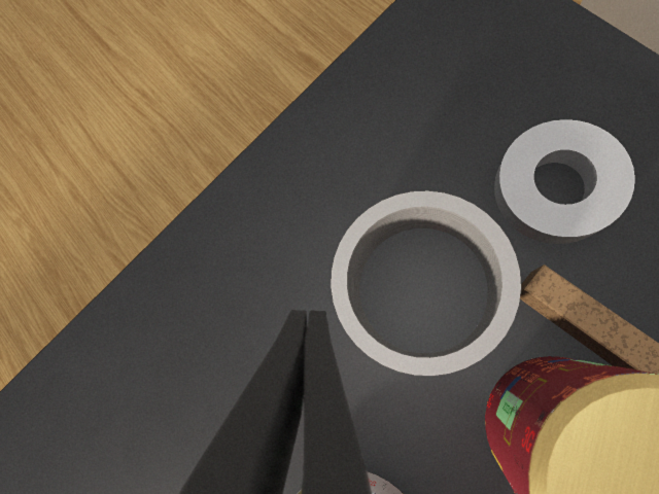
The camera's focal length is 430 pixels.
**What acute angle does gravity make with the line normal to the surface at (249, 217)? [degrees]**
0

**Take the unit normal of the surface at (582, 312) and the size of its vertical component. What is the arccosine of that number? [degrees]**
0

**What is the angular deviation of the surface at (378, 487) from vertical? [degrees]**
0

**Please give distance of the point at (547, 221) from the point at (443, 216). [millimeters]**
58

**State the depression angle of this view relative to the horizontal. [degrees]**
73

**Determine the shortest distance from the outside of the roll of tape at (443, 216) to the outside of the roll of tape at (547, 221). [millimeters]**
19

